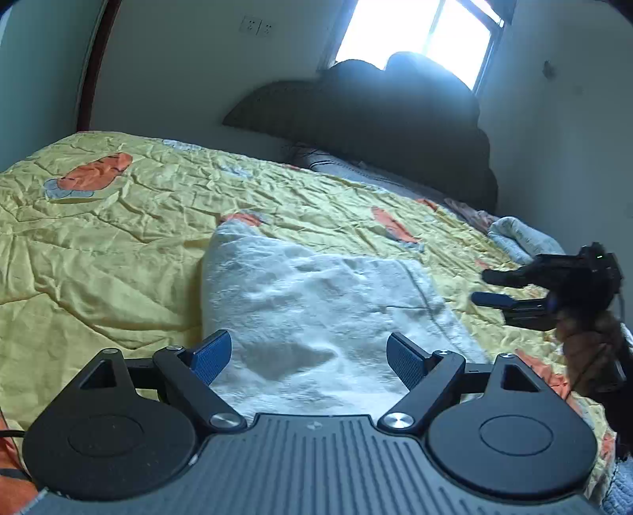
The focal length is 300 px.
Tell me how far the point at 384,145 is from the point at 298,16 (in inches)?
32.71

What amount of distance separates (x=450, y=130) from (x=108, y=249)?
184.3 cm

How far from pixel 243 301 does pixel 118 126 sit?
1390mm

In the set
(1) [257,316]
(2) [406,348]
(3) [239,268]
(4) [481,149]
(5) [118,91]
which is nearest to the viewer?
(2) [406,348]

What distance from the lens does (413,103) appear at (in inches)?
54.27

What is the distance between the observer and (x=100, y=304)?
0.572 ft

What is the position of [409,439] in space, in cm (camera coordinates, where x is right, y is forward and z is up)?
(2.1, 5.4, -3.7)

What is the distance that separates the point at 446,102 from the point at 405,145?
1.304 ft

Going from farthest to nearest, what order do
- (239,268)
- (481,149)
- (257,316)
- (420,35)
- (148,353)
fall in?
(481,149), (420,35), (239,268), (257,316), (148,353)

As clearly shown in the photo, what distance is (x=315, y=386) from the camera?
164 millimetres

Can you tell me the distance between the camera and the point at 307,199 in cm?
52.8

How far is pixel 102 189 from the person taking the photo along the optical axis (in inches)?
12.14

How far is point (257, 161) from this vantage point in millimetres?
679

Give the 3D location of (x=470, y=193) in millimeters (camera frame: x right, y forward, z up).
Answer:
(1107, 1833, 510)

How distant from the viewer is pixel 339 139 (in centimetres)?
139.7

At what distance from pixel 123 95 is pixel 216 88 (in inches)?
17.96

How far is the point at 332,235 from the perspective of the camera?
44.0 centimetres

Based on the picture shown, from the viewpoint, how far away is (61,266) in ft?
0.593

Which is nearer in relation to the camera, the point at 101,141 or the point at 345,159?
the point at 101,141

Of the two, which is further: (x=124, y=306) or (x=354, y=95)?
(x=354, y=95)

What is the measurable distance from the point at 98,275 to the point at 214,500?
0.743 feet

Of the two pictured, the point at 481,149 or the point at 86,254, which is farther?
the point at 481,149

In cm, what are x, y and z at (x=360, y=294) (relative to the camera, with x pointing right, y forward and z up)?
(4.4, 27.0, -2.6)
